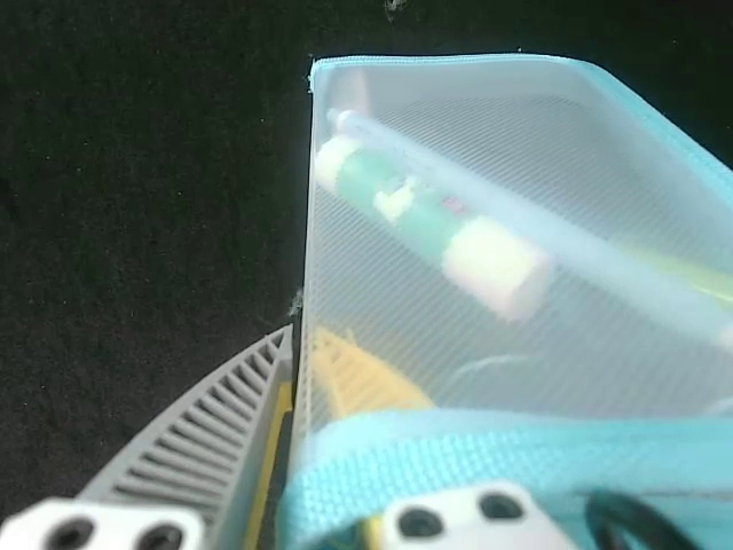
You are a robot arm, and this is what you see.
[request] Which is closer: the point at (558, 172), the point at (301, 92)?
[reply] point at (558, 172)
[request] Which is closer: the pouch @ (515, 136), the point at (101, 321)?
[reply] pouch @ (515, 136)
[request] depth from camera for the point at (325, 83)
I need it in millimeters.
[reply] 230
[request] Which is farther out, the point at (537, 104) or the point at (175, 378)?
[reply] point at (175, 378)
